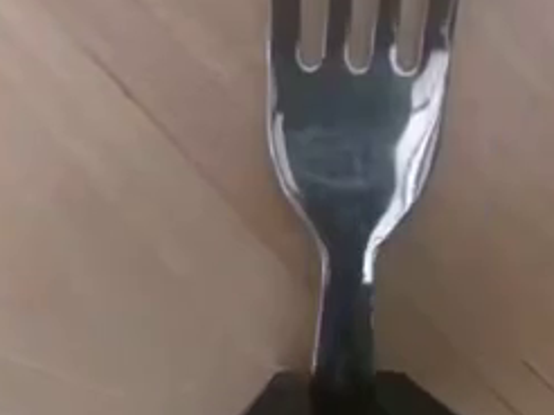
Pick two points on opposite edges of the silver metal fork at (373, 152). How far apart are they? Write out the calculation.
Physical size ≈ 2.1 cm
Edges: (272, 146), (434, 156)
Size in pixels = √((434 - 272)² + (156 - 146)²) = 162 px
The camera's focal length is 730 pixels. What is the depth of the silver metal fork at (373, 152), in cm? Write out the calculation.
Distance from the camera = focal length · physical size / size in pixels = 730 · 2.1 / 162 = 9.5 cm
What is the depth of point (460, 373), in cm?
10.0
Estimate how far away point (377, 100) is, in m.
0.093
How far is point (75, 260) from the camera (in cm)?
9.9
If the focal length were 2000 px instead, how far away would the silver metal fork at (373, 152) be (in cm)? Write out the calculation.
Distance from the camera = focal length · physical size / size in pixels = 2000 · 2.1 / 162 = 25.9 cm
